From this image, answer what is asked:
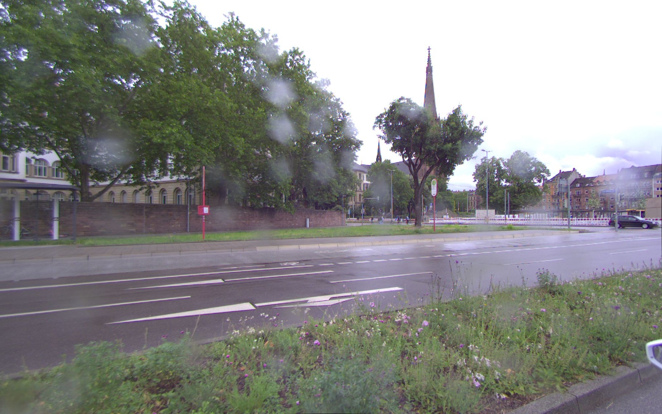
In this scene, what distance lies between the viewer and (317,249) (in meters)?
14.6

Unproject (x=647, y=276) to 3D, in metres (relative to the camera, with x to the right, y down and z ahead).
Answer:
(5.92, 1.21, 6.39)

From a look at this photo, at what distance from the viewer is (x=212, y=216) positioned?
3120 centimetres

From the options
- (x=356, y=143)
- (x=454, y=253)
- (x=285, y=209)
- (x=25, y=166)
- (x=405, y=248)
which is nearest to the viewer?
(x=454, y=253)

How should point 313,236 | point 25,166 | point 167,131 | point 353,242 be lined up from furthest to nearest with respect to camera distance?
1. point 25,166
2. point 167,131
3. point 313,236
4. point 353,242

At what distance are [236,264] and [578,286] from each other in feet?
28.5

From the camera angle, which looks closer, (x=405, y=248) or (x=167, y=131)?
(x=405, y=248)

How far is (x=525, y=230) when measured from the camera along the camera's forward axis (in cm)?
2321

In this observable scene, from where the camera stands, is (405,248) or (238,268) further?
(405,248)

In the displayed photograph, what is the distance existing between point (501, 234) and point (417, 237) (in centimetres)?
690

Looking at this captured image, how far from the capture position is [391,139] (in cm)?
2892

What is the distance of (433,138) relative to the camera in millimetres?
27851

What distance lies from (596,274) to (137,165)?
112 feet

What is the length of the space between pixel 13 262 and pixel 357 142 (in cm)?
3417

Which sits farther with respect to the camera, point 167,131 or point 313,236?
point 167,131

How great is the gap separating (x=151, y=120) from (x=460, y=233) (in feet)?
69.0

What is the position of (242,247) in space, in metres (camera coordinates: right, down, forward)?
(-3.92, 1.56, 14.66)

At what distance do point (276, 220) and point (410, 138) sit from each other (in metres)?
18.1

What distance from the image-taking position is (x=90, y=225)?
76.9 feet

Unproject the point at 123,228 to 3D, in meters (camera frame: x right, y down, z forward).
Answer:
(-15.49, 1.34, 25.09)

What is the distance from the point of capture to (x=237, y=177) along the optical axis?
106 feet

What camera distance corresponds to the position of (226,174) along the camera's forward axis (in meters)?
30.2

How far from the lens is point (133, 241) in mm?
15270
